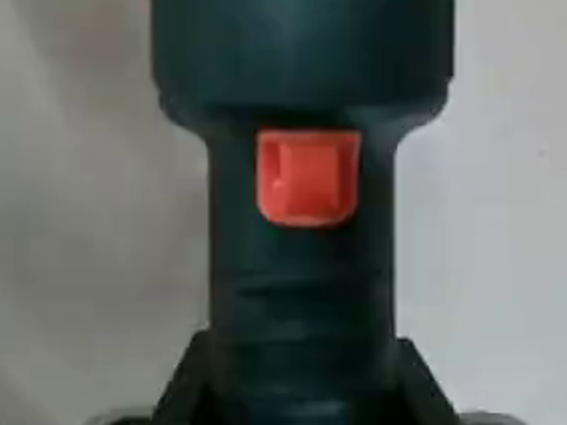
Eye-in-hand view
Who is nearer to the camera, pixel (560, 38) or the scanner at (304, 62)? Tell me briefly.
the scanner at (304, 62)
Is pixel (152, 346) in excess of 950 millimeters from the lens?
no
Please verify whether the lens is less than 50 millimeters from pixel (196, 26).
no
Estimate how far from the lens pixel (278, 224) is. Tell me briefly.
Looks like 116 millimeters.
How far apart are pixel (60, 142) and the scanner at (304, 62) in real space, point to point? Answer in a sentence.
It's about 241 millimeters.
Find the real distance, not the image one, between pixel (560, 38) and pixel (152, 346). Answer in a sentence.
It's about 241 millimeters.
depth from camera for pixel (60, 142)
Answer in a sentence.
That's 326 millimeters.
